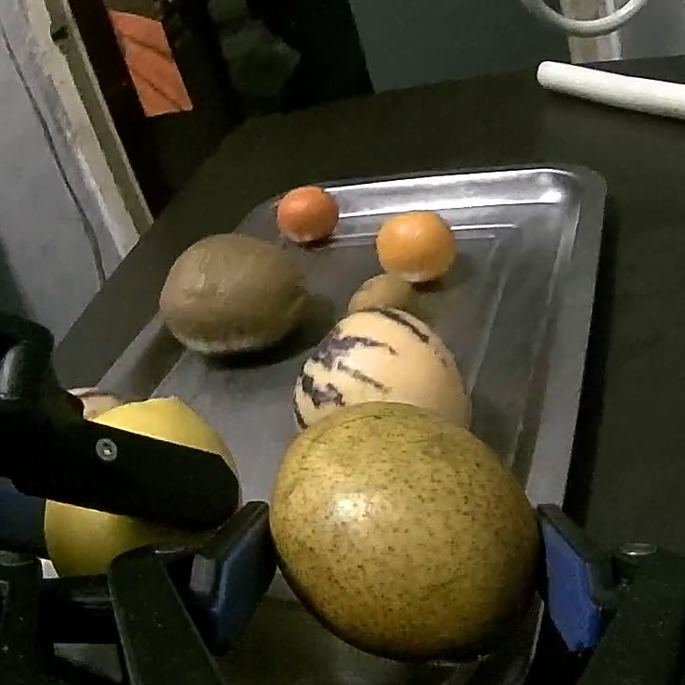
**If the white tube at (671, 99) and the speckled green-brown fruit at (403, 531) got mixed up and traded places, where would the white tube sit relative to the speckled green-brown fruit at (403, 531) afterward, left or right?**
left

**If a sheet were pulled sideways across the picture so it covered the speckled green-brown fruit at (403, 531) before the white tube, which side would it come from, right or left?**
left

**Working up from the photo's lower edge, would the speckled green-brown fruit at (403, 531) be met sooner than the white tube?**
yes

